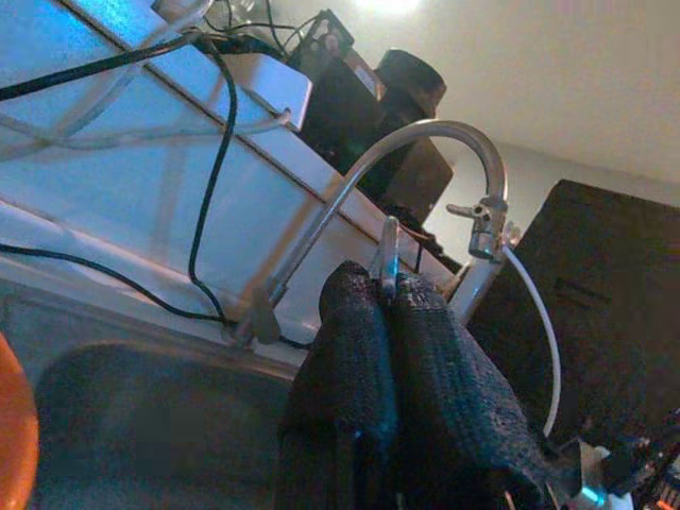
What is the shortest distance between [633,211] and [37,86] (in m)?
0.668

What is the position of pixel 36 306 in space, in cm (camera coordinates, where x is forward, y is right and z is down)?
(31.5, -23.0, 3.5)

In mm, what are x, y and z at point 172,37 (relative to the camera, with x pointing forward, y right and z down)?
(346, -142, -180)

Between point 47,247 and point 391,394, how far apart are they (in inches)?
15.80

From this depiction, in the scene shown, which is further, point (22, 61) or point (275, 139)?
point (275, 139)

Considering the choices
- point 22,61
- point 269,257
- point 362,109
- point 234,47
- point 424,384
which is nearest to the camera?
point 424,384

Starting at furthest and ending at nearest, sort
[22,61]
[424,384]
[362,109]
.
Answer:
[362,109] > [22,61] > [424,384]

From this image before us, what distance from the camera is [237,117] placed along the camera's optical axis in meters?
0.407

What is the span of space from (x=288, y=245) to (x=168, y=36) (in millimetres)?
264

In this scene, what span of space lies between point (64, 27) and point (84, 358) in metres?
0.246

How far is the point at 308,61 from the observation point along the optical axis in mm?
629

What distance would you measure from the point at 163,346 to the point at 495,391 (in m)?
0.379

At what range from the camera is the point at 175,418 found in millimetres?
411

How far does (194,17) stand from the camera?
352 mm

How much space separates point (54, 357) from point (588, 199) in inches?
26.09

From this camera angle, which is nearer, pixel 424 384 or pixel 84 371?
pixel 424 384

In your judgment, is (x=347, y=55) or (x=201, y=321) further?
(x=347, y=55)

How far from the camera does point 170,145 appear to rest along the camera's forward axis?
0.405 m

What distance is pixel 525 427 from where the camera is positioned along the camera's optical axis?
60 mm

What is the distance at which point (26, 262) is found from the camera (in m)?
0.351

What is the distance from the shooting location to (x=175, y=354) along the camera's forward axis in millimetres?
393

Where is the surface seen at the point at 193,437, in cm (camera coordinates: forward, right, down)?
(43.1, -15.3, 18.0)

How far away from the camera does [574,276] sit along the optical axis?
0.596m
